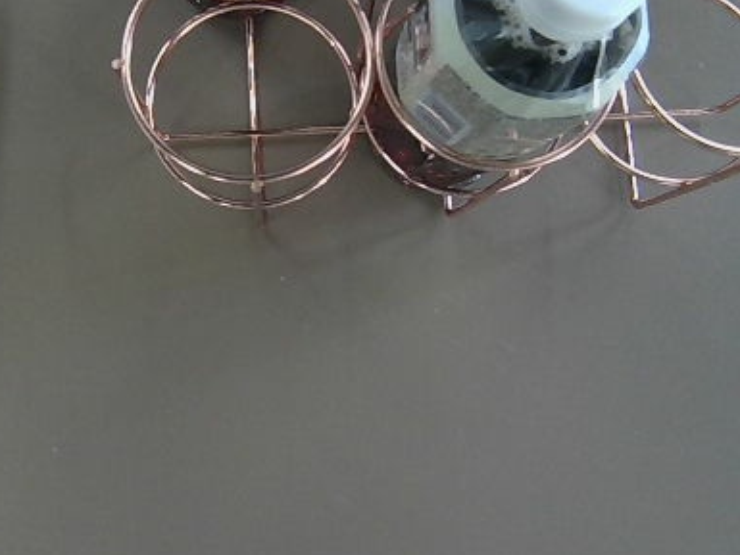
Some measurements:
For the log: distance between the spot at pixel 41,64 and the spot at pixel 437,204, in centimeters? About 19.9 cm
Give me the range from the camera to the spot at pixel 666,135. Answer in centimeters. About 43.9 cm
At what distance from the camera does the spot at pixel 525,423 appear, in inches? About 16.6 in
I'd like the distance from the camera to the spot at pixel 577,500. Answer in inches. About 16.6 in
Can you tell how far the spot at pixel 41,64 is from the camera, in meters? About 0.409 m
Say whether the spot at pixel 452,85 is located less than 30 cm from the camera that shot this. Yes
